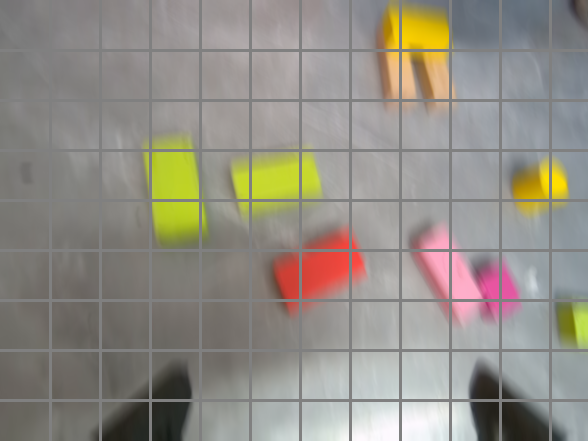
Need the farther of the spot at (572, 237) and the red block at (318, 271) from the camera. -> spot at (572, 237)
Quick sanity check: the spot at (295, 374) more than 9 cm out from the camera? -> Yes
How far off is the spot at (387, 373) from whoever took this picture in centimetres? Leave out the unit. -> 20.1
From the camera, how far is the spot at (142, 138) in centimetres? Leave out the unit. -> 22.2
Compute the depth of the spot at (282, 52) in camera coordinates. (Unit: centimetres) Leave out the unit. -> 25.7
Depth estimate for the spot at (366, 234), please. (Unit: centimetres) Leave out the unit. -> 22.6
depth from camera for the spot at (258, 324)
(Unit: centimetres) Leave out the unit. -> 20.0
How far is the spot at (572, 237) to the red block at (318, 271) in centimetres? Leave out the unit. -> 25.9
